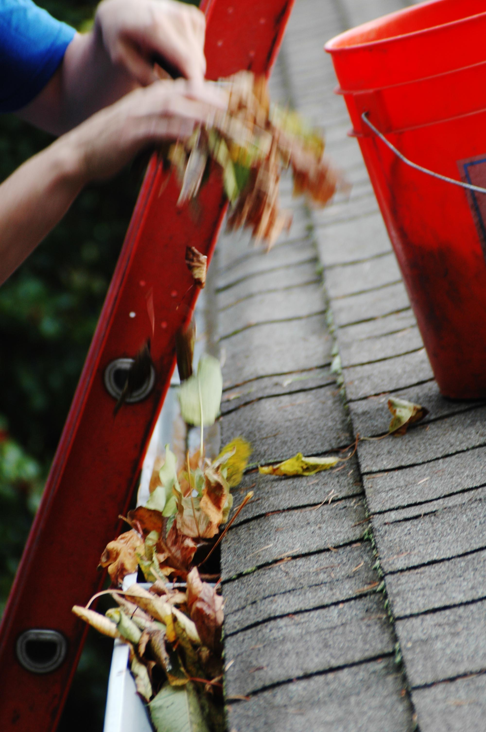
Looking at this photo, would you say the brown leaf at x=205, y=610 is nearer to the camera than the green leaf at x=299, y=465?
Yes
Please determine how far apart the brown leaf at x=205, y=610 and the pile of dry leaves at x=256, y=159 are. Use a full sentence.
From the brown leaf at x=205, y=610 to the pile of dry leaves at x=256, y=159 it is 45 centimetres.
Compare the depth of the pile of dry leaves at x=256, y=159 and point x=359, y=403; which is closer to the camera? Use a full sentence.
Of the pile of dry leaves at x=256, y=159 and point x=359, y=403, the shallower in depth is the pile of dry leaves at x=256, y=159.
